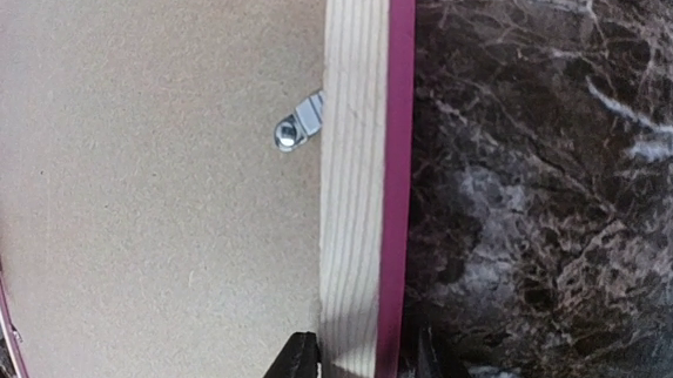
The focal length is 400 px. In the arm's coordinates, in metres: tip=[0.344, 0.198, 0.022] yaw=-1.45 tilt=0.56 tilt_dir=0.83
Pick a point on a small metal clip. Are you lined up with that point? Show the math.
Small metal clip: pixel (294, 132)
Going straight down, the gripper lands at: (366, 349)
Offset right in the picture ≈ -0.022 m
Offset up in the picture ≈ 0.055 m
Picture right, in the arm's axes = (cos(yaw), sin(yaw)) = (cos(-1.45), sin(-1.45)) = (0.121, -0.993)
Picture up, in the arm's axes = (-sin(yaw), cos(yaw)) = (0.993, 0.121)
Move = offset right × picture right + offset up × picture up = -0.022 × (0.121, -0.993) + 0.055 × (0.993, 0.121) = (0.052, 0.029) m
New position = tip + move = (0.344, 0.198) + (0.052, 0.029) = (0.396, 0.227) m
Length of the move = √(0.052² + 0.029²) = 0.060 m
Lined up (within 0.02 m)? 0.060 ≥ 0.02, so no
